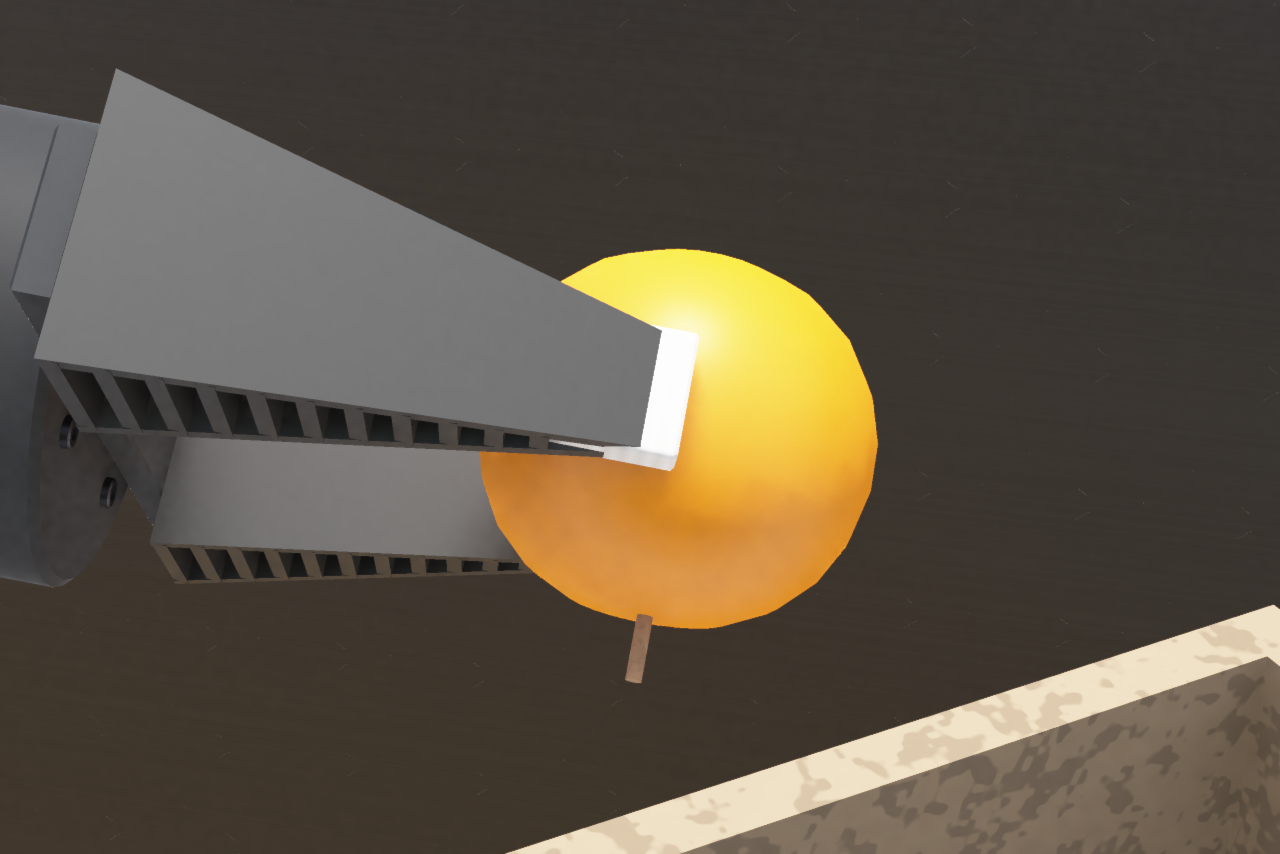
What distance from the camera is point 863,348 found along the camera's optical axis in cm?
65.4

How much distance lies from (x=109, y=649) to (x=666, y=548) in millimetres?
521

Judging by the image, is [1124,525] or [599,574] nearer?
[599,574]

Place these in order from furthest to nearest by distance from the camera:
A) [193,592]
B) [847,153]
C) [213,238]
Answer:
[193,592]
[847,153]
[213,238]

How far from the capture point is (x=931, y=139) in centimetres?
61.5

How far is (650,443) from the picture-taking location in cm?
28.9

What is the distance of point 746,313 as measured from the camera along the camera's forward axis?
0.307 meters

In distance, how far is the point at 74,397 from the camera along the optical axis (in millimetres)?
274

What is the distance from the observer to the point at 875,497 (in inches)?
26.79

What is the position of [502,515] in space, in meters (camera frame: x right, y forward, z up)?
(-0.021, 0.319, -0.014)

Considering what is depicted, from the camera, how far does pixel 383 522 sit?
355 millimetres

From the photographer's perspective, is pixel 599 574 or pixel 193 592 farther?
pixel 193 592

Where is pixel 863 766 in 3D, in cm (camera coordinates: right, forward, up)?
(1.9, 17.8, -2.9)

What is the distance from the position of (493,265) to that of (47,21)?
0.415m

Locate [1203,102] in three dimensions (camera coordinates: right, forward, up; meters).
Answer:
(0.160, 0.593, 0.092)

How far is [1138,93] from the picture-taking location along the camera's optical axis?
596 millimetres

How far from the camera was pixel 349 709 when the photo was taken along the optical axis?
0.771 m

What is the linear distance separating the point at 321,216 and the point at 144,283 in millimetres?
26

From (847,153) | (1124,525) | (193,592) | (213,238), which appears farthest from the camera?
(193,592)

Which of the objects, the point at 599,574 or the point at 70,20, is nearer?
the point at 599,574

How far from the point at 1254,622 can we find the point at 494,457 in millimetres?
144

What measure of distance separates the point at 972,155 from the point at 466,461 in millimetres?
298

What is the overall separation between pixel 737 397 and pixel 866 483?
31mm
